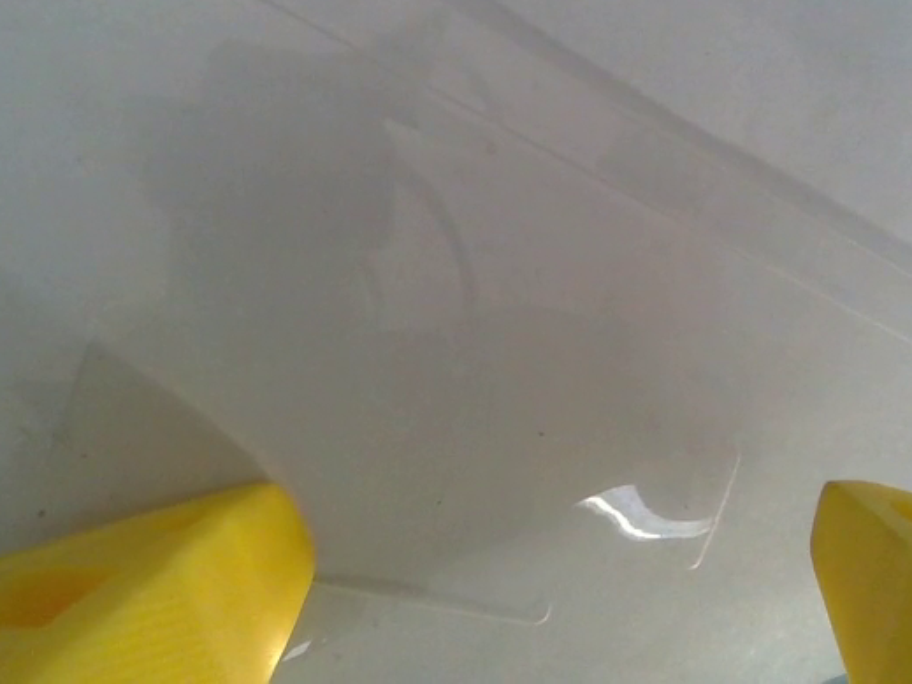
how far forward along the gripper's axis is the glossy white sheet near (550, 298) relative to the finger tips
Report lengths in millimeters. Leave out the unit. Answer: 15
